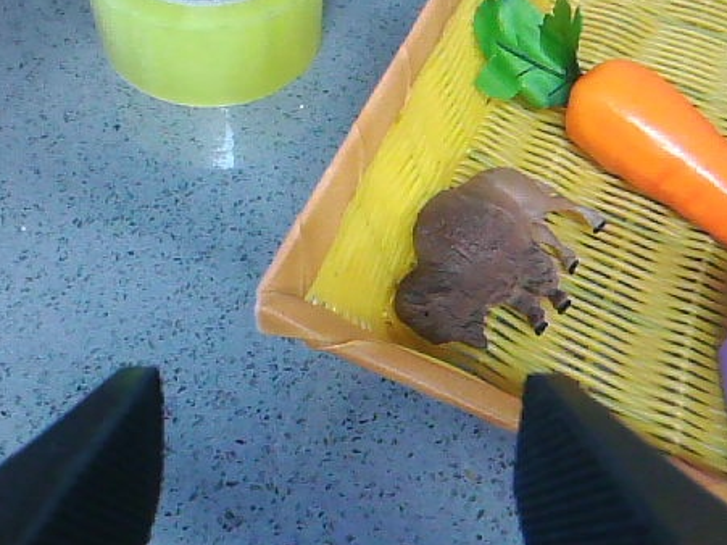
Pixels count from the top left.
Input: How far into the scene is the brown toy animal near (484, 255), counting from the camera (centimeters)?
Output: 28.0 centimetres
Input: closer to camera: the spot at (531, 329) or the spot at (54, 74)?
Output: the spot at (531, 329)
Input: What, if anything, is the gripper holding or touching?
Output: Nothing
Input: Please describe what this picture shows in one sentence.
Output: Two dark gripper fingers are seen above a speckled grey surface, on which a yellow woven basket containing a brown toy animal lying on its side and an orange carrot with green leaves sits near a round yellow-green object.
Input: Judge whether the carrot near (685, 170) lies more than 20 centimetres away from the camera. Reply YES or NO.
Output: YES
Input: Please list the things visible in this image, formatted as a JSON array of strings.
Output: ["yellow woven basket with an orange-tan rim", "brown toy animal", "orange carrot with green leaves", "round yellow-green object", "partly visible purple object", "speckled grey surface", "two dark gripper fingers"]
